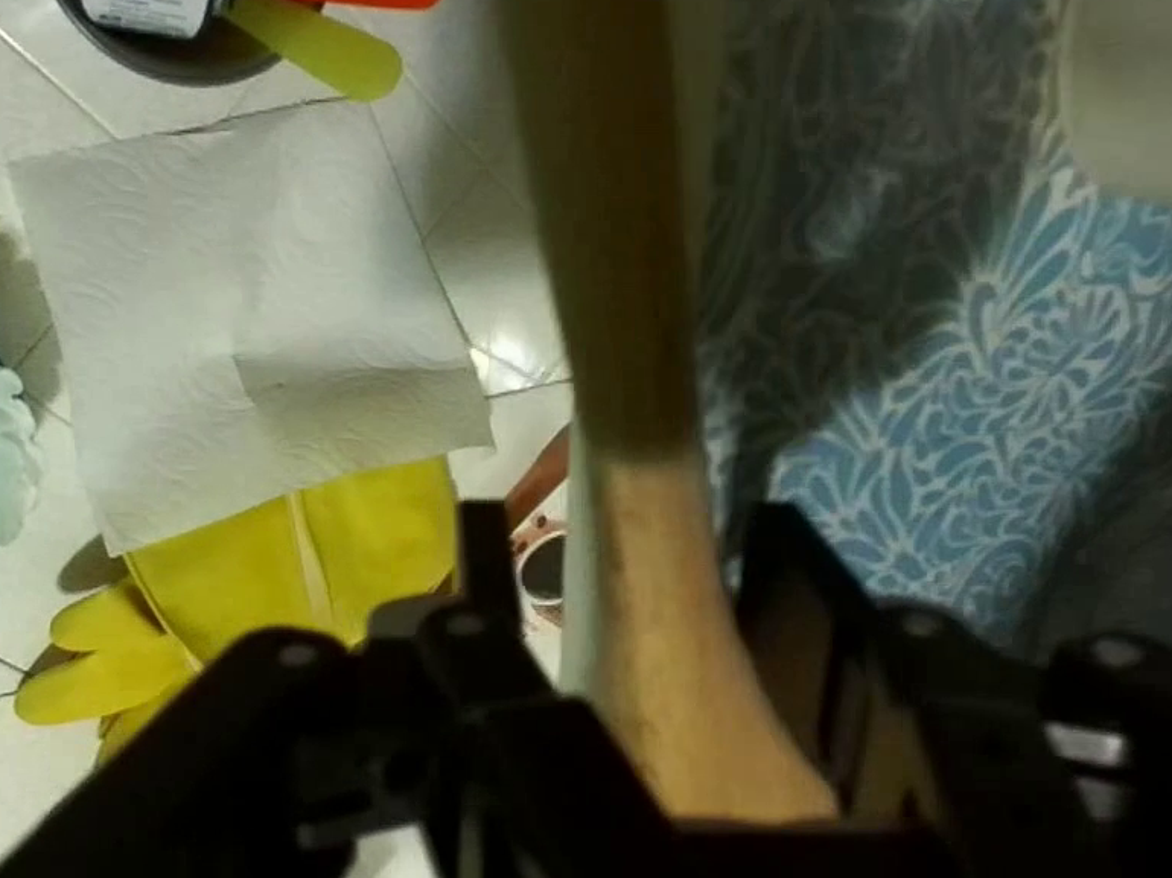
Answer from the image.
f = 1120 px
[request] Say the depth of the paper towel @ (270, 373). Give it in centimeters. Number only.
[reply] 51.3
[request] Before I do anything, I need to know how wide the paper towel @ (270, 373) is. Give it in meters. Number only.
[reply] 0.177
